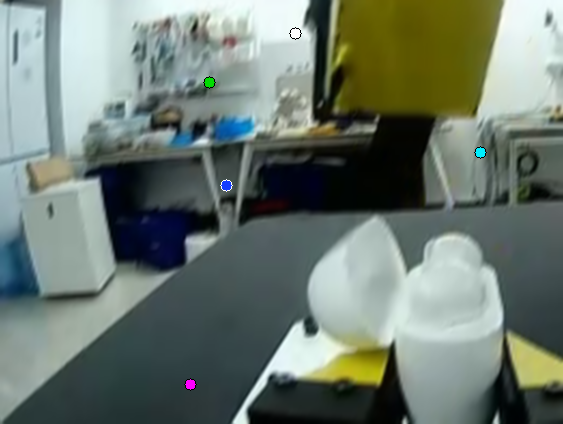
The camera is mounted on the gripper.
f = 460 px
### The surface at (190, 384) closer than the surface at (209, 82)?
Yes

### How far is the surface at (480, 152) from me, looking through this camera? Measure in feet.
9.1 ft

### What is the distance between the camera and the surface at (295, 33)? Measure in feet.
10.1 ft

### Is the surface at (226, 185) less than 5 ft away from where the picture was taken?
No

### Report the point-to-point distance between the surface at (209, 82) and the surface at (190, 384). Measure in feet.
10.6 ft

